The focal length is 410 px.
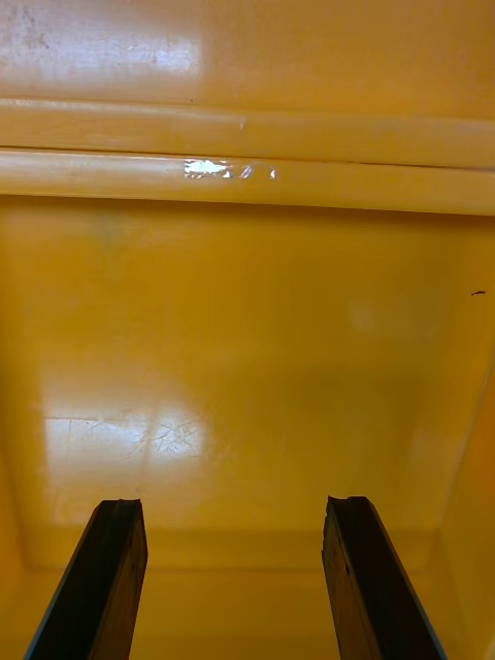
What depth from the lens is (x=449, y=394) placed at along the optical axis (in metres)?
0.248

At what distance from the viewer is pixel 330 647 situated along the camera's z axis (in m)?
0.271

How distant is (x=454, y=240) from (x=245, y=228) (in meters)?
0.111

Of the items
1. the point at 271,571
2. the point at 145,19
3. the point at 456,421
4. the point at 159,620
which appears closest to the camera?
the point at 145,19

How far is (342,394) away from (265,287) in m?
0.084

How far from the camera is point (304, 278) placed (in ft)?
0.716

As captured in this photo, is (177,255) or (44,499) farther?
(44,499)

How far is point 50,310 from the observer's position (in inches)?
8.71

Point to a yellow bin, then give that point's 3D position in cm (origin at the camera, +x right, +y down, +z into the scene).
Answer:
(248, 340), at (0.6, 1.2, 23.1)

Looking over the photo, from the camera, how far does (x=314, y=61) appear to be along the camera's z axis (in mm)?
182

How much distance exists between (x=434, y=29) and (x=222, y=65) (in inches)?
3.77

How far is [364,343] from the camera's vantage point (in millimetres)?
234

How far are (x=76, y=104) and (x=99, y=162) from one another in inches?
0.73

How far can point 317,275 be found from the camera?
218 millimetres

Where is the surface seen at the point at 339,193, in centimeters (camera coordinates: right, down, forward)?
(3.5, -4.4, 14.0)

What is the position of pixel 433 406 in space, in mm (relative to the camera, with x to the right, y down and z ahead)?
(122, 54, 251)

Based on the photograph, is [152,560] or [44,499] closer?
[44,499]

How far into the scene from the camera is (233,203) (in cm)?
14.8
